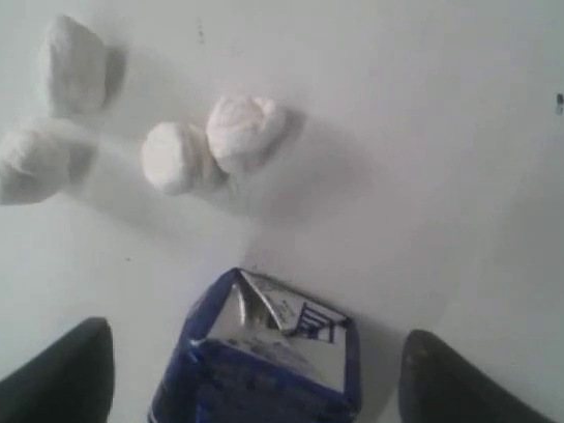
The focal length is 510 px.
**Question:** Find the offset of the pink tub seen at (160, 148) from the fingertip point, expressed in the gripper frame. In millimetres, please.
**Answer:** no pink tub in view

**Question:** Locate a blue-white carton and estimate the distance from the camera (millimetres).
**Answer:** (262, 405), 118 mm

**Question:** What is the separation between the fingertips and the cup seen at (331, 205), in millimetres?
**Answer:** no cup visible

